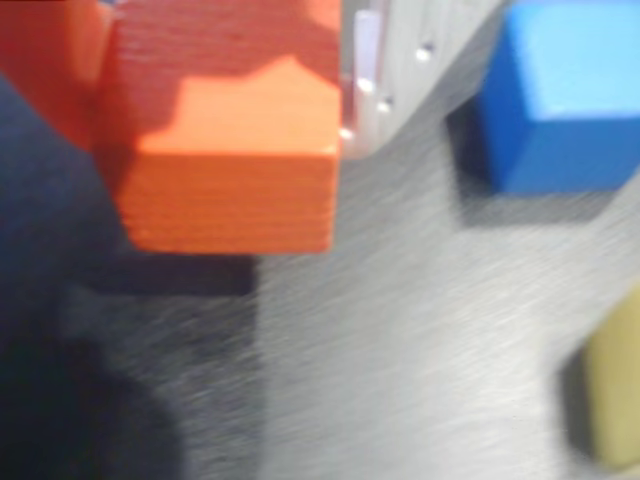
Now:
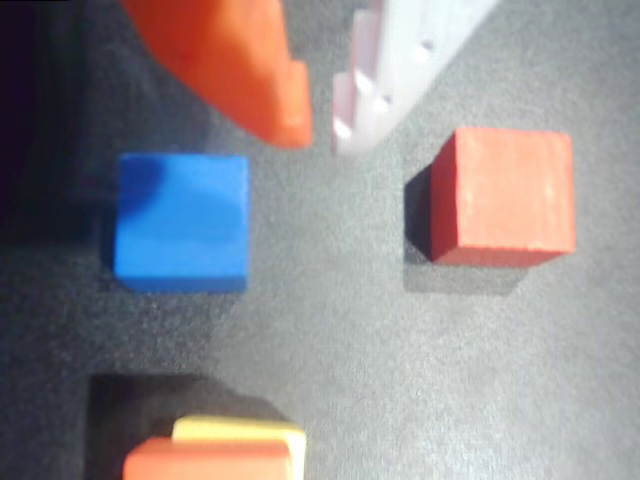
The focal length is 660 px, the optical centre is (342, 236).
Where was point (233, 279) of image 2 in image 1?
[618, 131]
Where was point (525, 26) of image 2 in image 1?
out of view
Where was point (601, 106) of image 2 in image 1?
out of view
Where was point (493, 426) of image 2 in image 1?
out of view
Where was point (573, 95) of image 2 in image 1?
out of view
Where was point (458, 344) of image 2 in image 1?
out of view
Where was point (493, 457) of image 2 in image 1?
out of view
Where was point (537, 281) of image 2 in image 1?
out of view
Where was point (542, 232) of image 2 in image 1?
out of view
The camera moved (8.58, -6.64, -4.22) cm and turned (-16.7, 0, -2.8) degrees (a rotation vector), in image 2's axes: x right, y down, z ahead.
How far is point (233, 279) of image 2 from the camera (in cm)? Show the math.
In image 1: (618, 131)
Lens distortion: too large to triangulate
Depth by eye ≈ 16.2 cm
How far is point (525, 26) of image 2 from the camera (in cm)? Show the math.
In image 1: out of view, so can't triangulate
Depth by eye ≈ 21.3 cm
